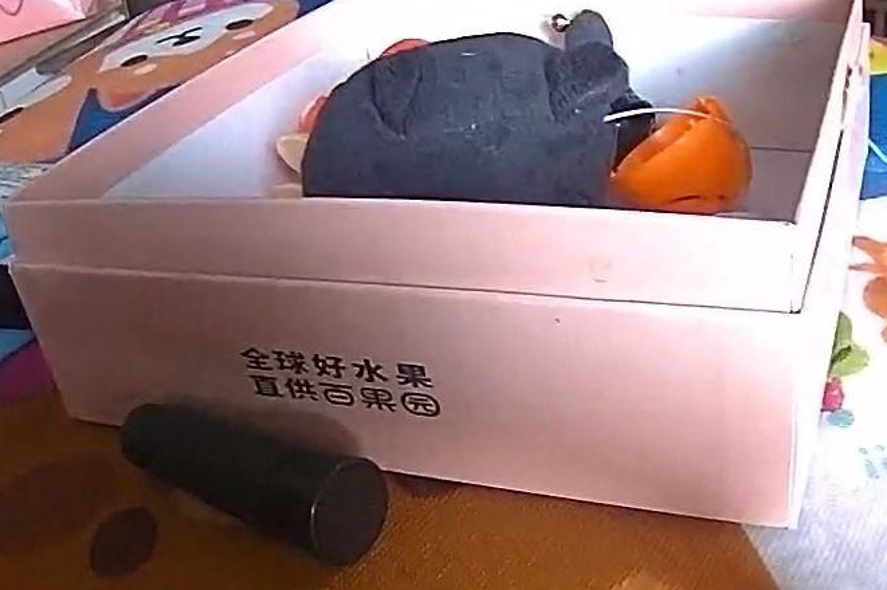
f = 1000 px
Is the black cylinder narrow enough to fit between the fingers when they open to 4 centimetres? Yep
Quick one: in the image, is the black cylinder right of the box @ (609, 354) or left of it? left
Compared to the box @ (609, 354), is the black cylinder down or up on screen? down
